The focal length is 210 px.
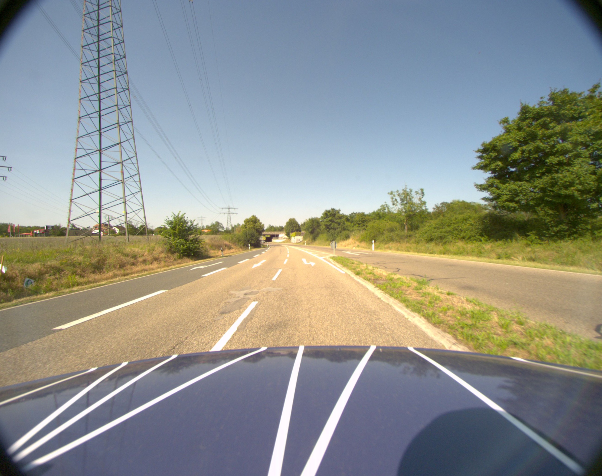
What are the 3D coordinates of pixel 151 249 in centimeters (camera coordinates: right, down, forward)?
(-1302, 84, 1827)

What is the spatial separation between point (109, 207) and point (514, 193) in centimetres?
4026

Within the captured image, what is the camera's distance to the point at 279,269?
12056 mm

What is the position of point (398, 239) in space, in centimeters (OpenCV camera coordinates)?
(1145, -16, 2518)

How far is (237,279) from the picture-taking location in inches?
379

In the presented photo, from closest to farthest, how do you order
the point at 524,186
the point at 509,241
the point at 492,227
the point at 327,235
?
1. the point at 524,186
2. the point at 509,241
3. the point at 492,227
4. the point at 327,235

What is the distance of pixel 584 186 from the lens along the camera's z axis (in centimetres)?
967

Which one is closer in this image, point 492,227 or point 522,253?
point 522,253

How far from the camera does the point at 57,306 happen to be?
6.36 meters

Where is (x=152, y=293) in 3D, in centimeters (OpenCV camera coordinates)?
(-532, 187, 751)

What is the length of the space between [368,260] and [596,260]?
10.0 meters

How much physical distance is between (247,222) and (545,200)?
5351 centimetres

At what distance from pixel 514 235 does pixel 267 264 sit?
16585 millimetres

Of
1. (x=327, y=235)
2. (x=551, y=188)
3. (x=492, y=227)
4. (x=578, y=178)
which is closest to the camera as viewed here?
(x=578, y=178)

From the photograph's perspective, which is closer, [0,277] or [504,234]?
[0,277]

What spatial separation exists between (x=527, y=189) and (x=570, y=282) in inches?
262

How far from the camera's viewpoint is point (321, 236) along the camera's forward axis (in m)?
58.0

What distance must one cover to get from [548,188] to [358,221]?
57.6 m

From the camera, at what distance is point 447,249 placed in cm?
1757

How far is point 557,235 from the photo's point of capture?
11.3m

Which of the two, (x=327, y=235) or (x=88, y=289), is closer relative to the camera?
(x=88, y=289)

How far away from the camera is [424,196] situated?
22.3m

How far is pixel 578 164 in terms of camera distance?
32.4 feet
